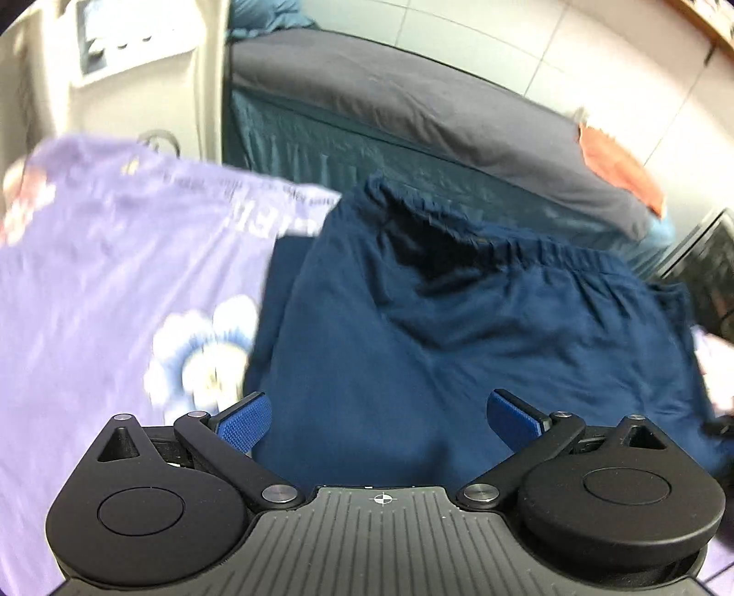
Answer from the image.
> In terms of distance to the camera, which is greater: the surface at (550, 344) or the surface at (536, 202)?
the surface at (536, 202)
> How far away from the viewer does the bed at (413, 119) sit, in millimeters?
747 mm
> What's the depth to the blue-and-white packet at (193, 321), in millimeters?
blue-and-white packet not visible
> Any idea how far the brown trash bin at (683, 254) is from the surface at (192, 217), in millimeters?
no brown trash bin in this image
